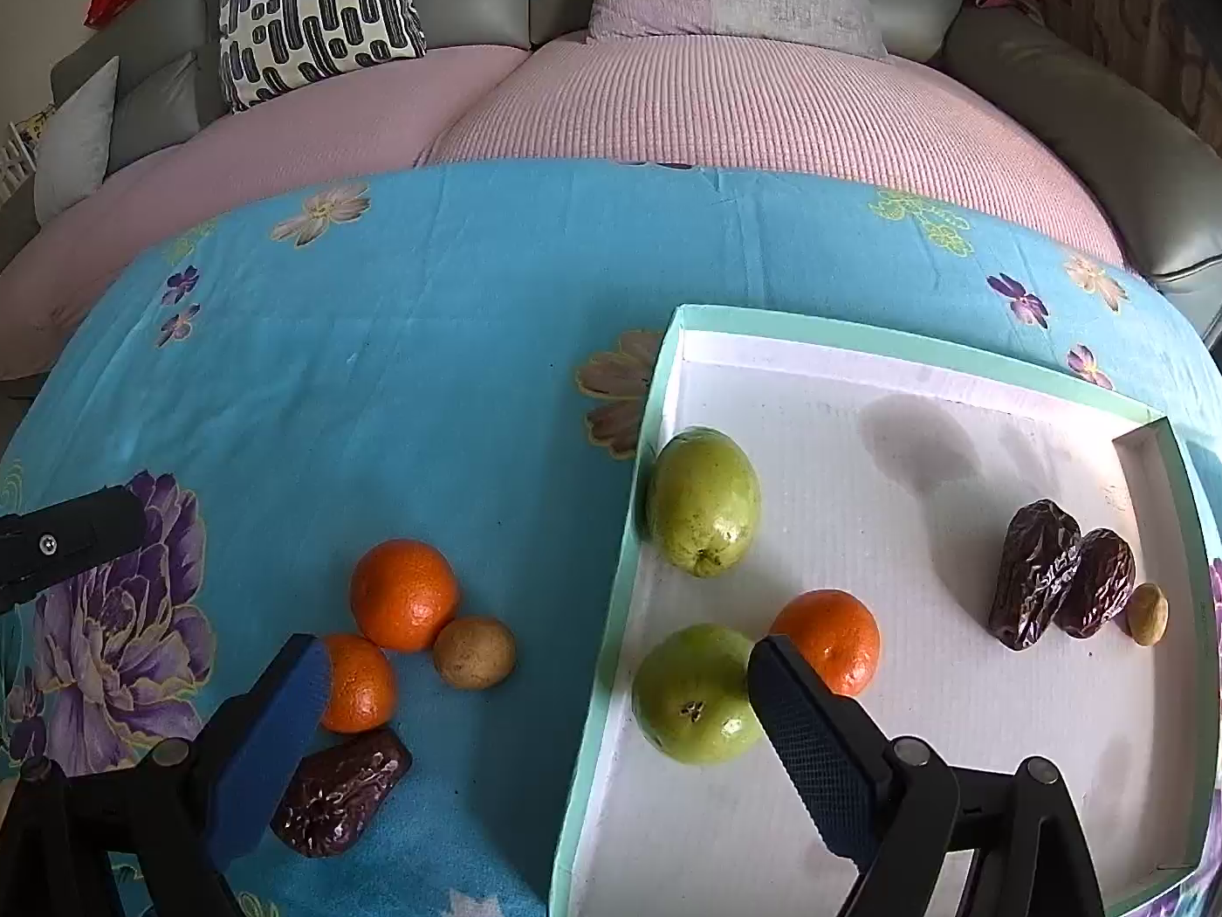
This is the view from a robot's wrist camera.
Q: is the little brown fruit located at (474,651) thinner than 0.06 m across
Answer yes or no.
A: yes
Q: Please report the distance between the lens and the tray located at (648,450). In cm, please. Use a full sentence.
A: Seen from the camera, the tray located at (648,450) lies at a depth of 17.3 cm.
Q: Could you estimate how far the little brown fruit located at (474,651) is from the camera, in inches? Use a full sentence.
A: The z-distance from the camera to the little brown fruit located at (474,651) is 6.2 in.
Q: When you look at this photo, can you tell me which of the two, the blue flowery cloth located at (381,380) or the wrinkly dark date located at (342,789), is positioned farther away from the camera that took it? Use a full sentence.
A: Looking at the blue flowery cloth located at (381,380) and the wrinkly dark date located at (342,789), the one further back is the blue flowery cloth.
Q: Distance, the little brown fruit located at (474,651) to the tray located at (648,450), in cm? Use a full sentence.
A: The straight-line distance between the little brown fruit located at (474,651) and the tray located at (648,450) is 8.5 cm.
